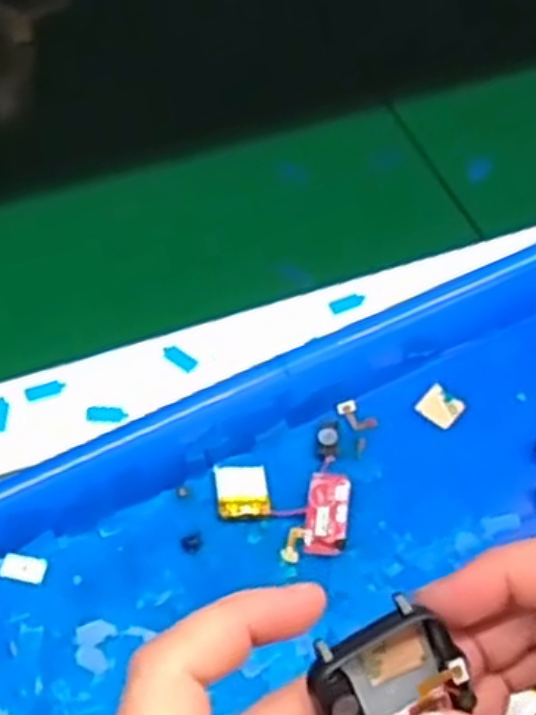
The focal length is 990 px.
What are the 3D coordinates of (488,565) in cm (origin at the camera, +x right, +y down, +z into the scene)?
(5.4, 5.2, 24.1)

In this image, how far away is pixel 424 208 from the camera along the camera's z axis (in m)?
0.474

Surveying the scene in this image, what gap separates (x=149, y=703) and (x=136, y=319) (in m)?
0.276

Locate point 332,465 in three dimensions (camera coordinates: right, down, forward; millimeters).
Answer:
(24, 42, 378)

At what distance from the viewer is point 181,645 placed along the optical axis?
209 mm

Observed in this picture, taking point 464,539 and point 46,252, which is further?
point 46,252

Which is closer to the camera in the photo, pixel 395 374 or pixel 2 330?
pixel 395 374

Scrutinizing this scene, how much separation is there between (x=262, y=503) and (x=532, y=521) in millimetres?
102

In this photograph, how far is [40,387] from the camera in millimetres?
399

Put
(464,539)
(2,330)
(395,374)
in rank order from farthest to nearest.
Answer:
(2,330)
(395,374)
(464,539)

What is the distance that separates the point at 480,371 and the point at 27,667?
0.699ft

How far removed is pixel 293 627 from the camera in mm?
224

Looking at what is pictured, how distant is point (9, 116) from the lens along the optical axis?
3.502ft

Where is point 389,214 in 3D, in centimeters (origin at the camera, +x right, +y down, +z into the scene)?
(5.5, -6.4, 46.9)

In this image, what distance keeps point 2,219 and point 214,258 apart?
9.8cm

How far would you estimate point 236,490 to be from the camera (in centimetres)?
36.5

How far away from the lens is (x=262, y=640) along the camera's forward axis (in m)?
0.221

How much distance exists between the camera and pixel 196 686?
0.680 ft

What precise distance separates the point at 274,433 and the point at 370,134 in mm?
181

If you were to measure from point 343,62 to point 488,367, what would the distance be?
1167 millimetres

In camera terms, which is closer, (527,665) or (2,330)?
(527,665)

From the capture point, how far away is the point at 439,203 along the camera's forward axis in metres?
0.476

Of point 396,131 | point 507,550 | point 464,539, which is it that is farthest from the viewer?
point 396,131
